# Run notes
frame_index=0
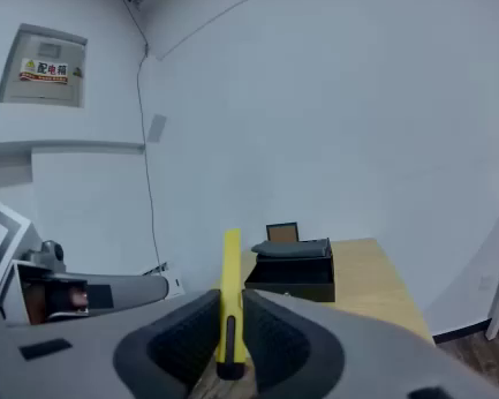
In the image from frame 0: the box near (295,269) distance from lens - 52.6 centimetres
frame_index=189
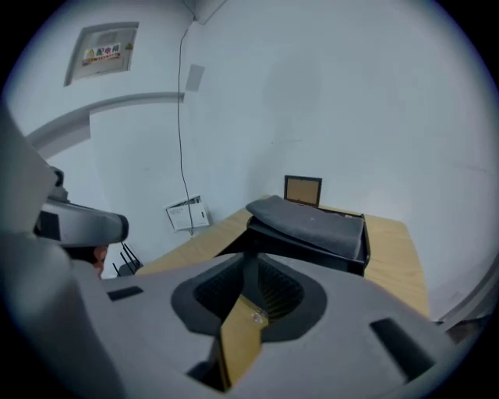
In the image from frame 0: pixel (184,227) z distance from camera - 107.1 centimetres
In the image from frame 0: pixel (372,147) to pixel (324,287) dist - 58.8 centimetres
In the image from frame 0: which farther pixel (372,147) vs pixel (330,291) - pixel (372,147)
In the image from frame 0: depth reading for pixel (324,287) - 37.0 centimetres
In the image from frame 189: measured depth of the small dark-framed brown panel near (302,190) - 43.8 centimetres
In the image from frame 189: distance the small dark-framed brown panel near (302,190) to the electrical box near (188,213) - 77.5 centimetres
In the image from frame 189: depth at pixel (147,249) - 69.1 centimetres
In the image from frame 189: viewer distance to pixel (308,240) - 18.7 centimetres
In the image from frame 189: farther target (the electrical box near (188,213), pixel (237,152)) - the electrical box near (188,213)
